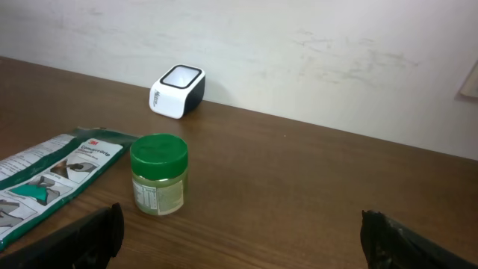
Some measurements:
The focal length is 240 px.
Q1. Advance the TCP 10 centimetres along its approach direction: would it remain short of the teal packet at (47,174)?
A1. Yes.

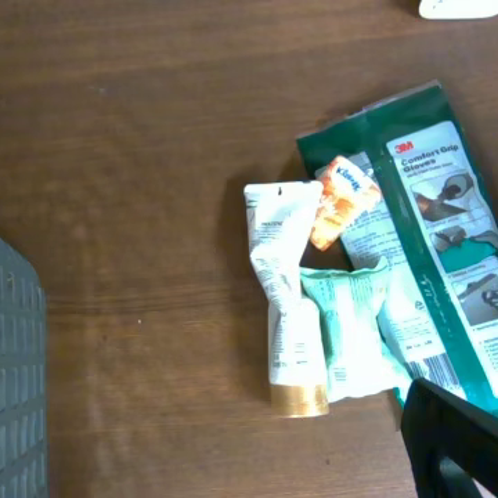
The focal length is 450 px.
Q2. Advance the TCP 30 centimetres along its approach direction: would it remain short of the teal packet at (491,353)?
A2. No.

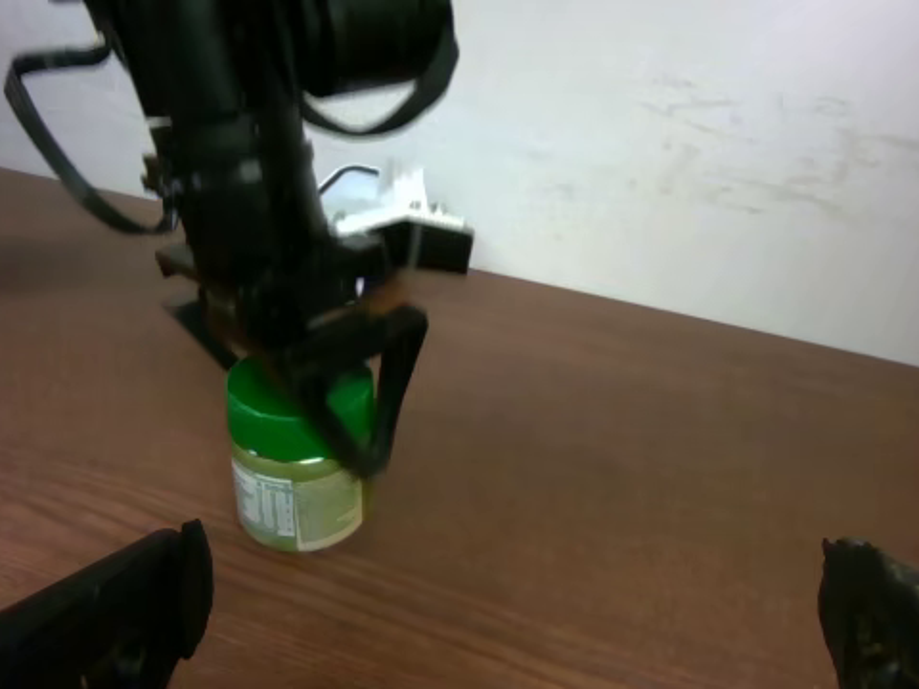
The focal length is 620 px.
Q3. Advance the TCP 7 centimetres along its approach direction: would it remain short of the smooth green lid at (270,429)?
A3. Yes.

